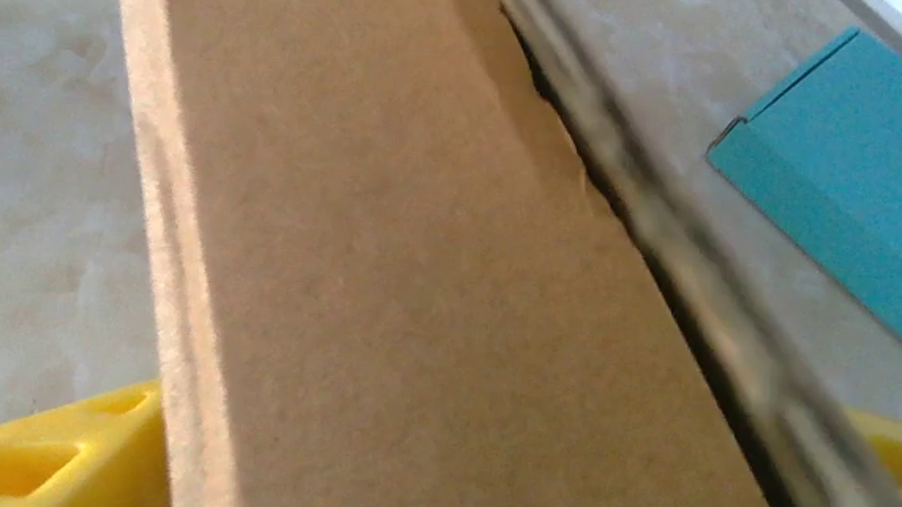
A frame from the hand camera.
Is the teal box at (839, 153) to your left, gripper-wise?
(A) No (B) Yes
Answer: A
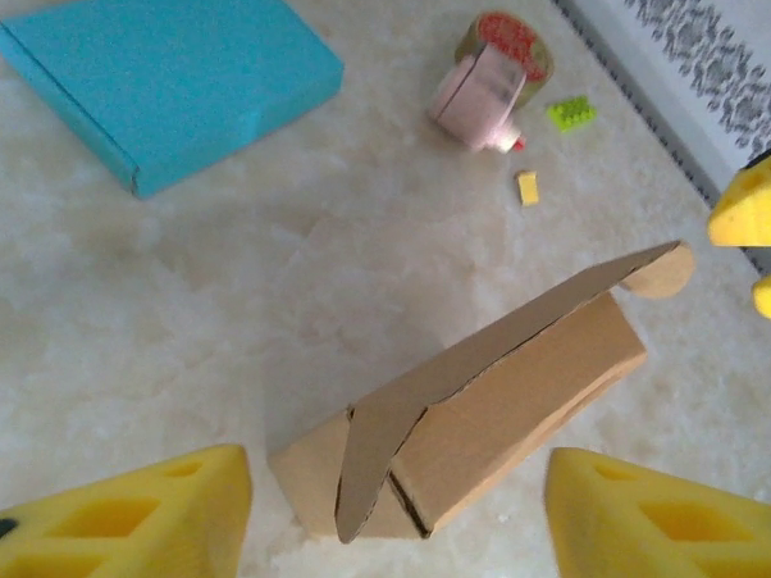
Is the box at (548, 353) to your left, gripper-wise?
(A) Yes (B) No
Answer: B
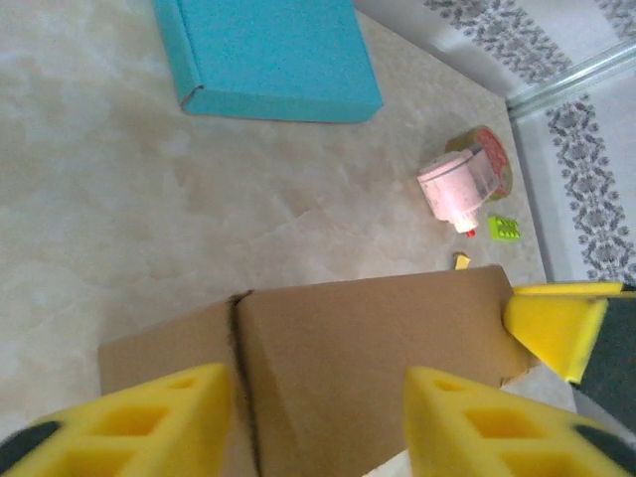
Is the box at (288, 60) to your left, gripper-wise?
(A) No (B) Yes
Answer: B
